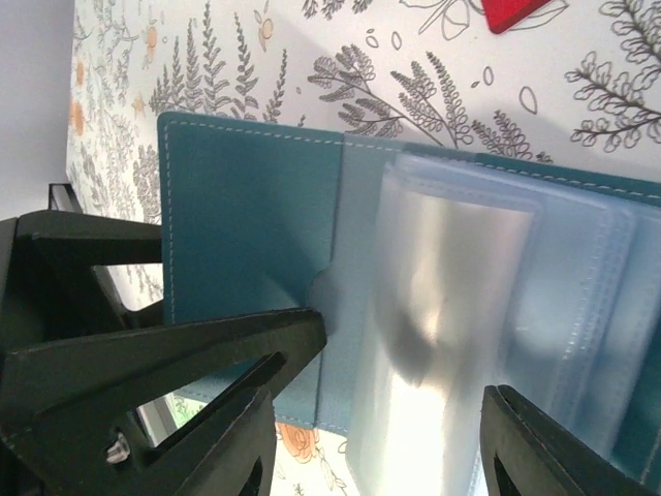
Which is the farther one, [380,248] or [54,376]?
[380,248]

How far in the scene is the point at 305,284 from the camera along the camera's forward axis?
14.0 cm

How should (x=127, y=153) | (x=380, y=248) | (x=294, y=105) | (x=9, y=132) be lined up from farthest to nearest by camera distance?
(x=9, y=132) > (x=127, y=153) > (x=294, y=105) > (x=380, y=248)

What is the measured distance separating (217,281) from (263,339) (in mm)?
29

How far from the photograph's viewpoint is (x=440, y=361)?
0.102 m

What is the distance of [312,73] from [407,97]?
0.154 feet

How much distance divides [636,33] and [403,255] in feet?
0.219

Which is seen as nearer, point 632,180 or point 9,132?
point 632,180

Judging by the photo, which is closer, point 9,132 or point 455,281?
point 455,281

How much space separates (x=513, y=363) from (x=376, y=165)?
0.064 metres

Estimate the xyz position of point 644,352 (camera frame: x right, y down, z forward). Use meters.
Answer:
(0.061, 0.020, 0.080)

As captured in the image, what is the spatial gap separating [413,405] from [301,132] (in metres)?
0.080

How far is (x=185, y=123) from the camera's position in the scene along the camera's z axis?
0.432ft

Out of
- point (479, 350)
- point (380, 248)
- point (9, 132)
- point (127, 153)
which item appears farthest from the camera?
point (9, 132)

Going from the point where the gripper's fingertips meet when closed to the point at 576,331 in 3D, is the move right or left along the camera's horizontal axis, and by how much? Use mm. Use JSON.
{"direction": "right", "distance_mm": 38}

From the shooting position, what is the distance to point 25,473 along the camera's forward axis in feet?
0.350

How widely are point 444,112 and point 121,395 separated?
106mm

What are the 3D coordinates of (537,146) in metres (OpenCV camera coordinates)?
(0.048, -0.024, 0.099)

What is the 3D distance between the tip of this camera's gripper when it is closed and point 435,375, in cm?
1.7

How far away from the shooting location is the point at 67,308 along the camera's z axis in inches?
6.07

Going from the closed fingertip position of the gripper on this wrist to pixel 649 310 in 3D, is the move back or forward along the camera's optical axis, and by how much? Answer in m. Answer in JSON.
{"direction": "back", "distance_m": 0.017}

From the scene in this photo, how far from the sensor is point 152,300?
31.3 cm

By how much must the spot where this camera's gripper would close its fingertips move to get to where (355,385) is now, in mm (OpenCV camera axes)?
(-4, 8, 41)

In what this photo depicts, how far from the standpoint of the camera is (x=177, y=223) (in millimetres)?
142

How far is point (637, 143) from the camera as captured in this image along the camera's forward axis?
8.3 cm

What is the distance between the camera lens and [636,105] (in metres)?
0.082

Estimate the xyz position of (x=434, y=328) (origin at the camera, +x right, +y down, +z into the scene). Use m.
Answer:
(0.024, 0.019, 0.101)
